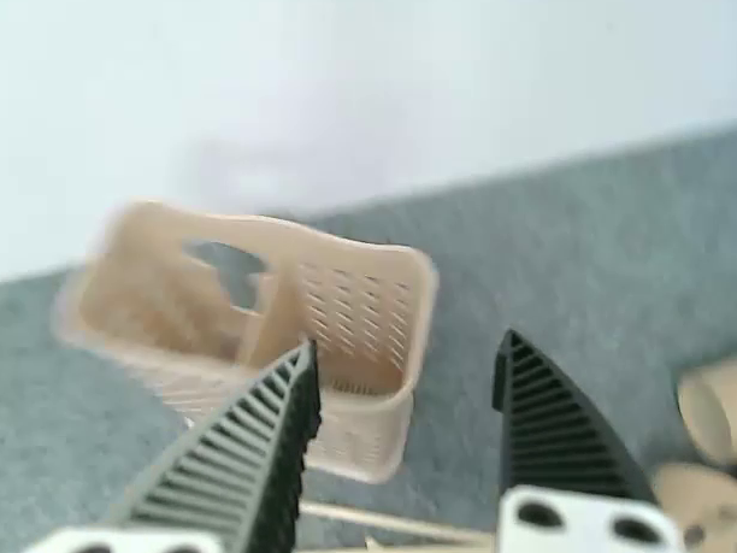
<question>Is the camera closer to the pale wall at (x=375, y=69) than to the spot at pixel (x=524, y=142)?</question>
<answer>Yes</answer>
<question>Give an estimate of the distance between the spot at pixel (x=351, y=200) and the pale wall at (x=375, y=69). (Unit: cm)</question>
<answer>12.8</answer>
<question>So which is further, the spot at pixel (x=351, y=200) or the spot at pixel (x=152, y=257)?</question>
<answer>spot at pixel (x=351, y=200)</answer>
<question>Depth to the spot at pixel (x=638, y=119), please. (Unit: cm)</question>
<answer>47.3</answer>
<question>Can you tell how far the spot at pixel (x=408, y=66) is from the camera (cm)?</question>
<answer>36.7</answer>
